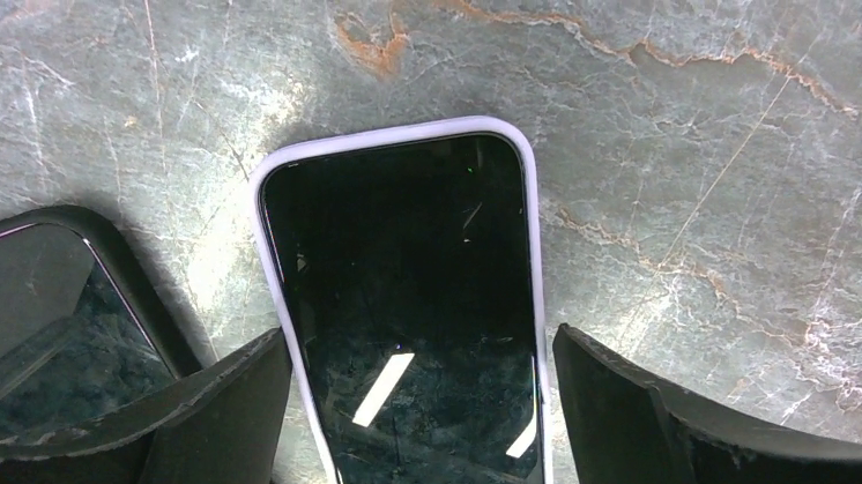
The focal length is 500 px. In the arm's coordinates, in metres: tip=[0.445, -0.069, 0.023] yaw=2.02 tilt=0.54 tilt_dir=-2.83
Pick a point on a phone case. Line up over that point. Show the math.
Phone case: at (478, 124)
Where the gripper would land: (425, 340)
Gap right in the picture ≈ 0.013 m
Gap up in the picture ≈ 0.062 m
Picture right, in the arm's axes = (cos(yaw), sin(yaw)) = (cos(2.02), sin(2.02)) = (-0.434, 0.901)
Picture up, in the arm's axes = (-sin(yaw), cos(yaw)) = (-0.901, -0.434)
Move = gap right × picture right + gap up × picture up = 0.013 × (-0.434, 0.901) + 0.062 × (-0.901, -0.434) = (-0.062, -0.015) m
Goal = tip + move = (0.445, -0.069) + (-0.062, -0.015) = (0.383, -0.084) m
Length of the move = √((-0.062)² + (-0.015)²) = 0.064 m
Lined up already (within 0.02 m)? 0.064 ≥ 0.02, so no
